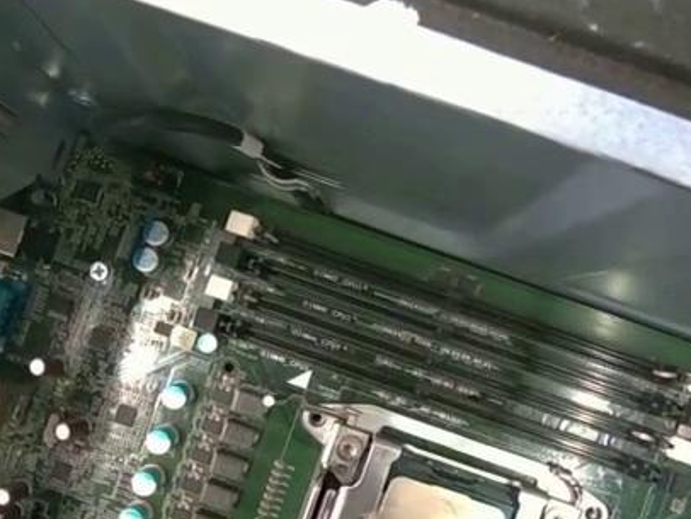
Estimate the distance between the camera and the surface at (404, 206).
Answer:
0.191 m
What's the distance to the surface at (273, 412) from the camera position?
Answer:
0.213 m
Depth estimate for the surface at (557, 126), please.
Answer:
0.072 m
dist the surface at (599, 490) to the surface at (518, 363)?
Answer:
0.049 m
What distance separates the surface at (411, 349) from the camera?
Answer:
0.215 m
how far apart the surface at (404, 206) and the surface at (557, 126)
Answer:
0.119 m
